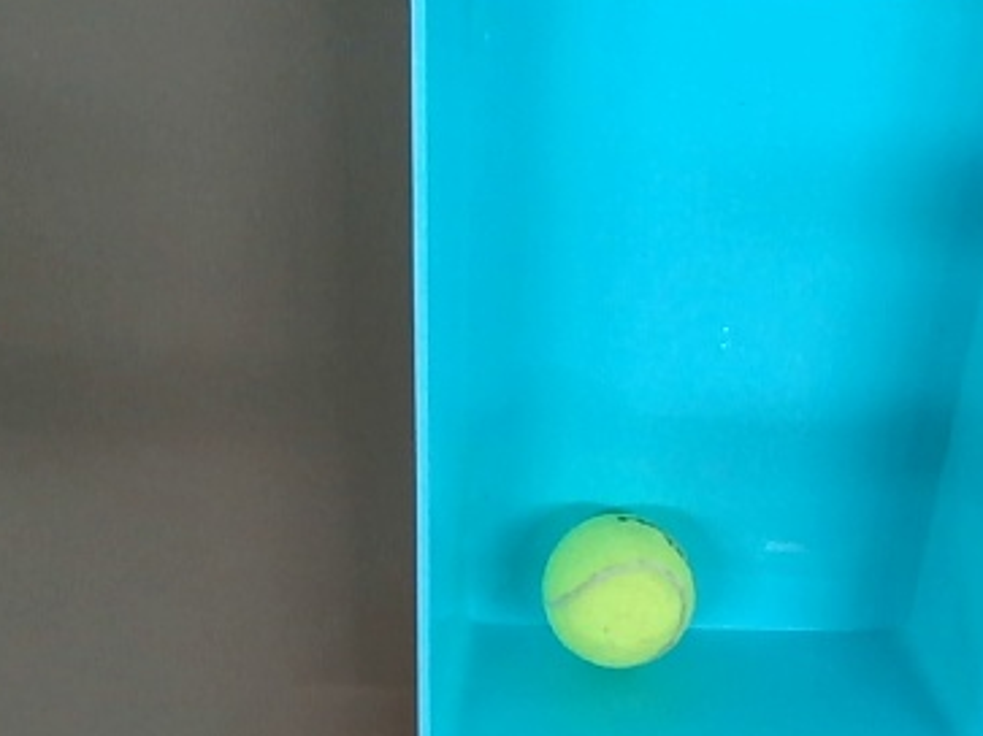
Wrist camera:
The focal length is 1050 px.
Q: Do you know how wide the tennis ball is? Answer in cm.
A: 6
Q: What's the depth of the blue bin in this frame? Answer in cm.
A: 42
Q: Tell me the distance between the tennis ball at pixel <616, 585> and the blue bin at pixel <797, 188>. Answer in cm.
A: 18
